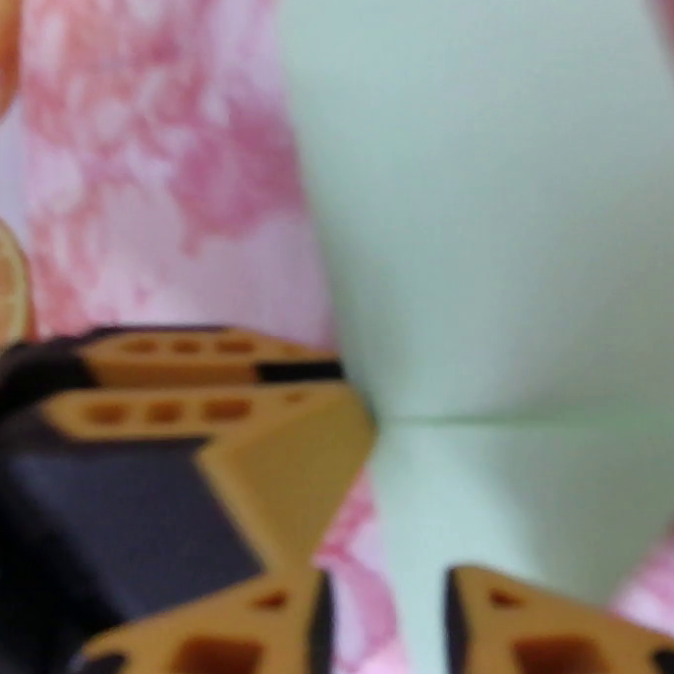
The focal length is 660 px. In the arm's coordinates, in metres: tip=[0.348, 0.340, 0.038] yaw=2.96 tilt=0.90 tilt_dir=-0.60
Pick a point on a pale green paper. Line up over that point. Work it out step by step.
Pale green paper: pixel (508, 177)
Going straight down, the gripper lands at: (553, 523)
Offset right in the picture ≈ -0.012 m
Offset up in the picture ≈ 0.063 m
Picture right, in the arm's axes = (cos(yaw), sin(yaw)) = (cos(2.96), sin(2.96)) = (-0.984, 0.181)
Picture up, in the arm's axes = (-sin(yaw), cos(yaw)) = (-0.181, -0.984)
Move = offset right · picture right + offset up · picture up = -0.012 · (-0.984, 0.181) + 0.063 · (-0.181, -0.984) = (0.000, -0.064) m
Target = tip + move = (0.348, 0.340) + (0.000, -0.064) = (0.348, 0.276) m
Distance to move = √(0.000² + (-0.064)²) = 0.064 m
Lined up before moving (within 0.02 m)? 0.064 ≥ 0.02, so no
